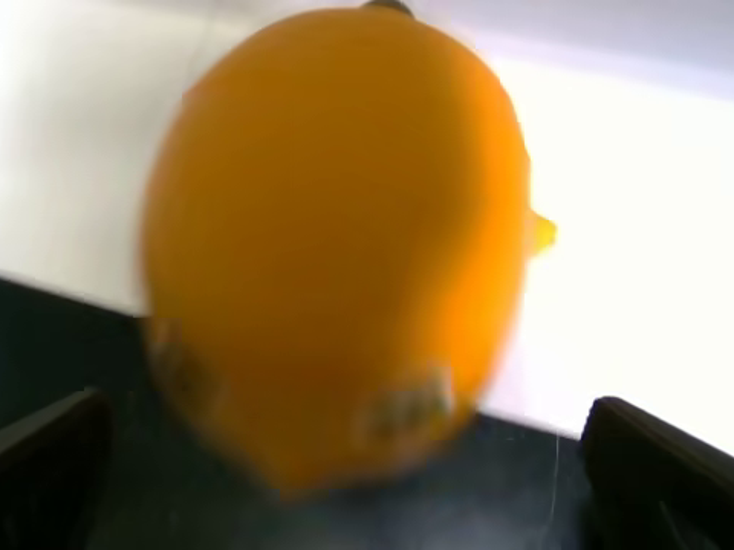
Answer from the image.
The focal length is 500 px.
nearer of point column 555, row 83 and point column 25, row 304 - point column 555, row 83
nearer of point column 652, row 32 and point column 51, row 356 - point column 652, row 32
nearer of point column 578, row 168 and point column 279, row 509 - point column 578, row 168
distance camera to point column 75, row 74 - 21.0 centimeters
dist point column 652, row 32 to point column 279, row 509 - 27.7 centimeters
direct distance point column 51, row 356–point column 75, row 74 - 16.0 centimeters
